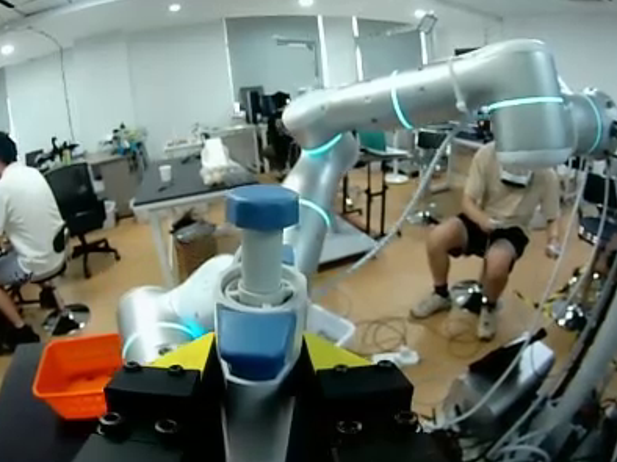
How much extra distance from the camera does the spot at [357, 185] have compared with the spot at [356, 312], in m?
around 2.10 m
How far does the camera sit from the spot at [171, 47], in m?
around 4.10 m
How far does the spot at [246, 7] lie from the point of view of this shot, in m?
around 3.84 m
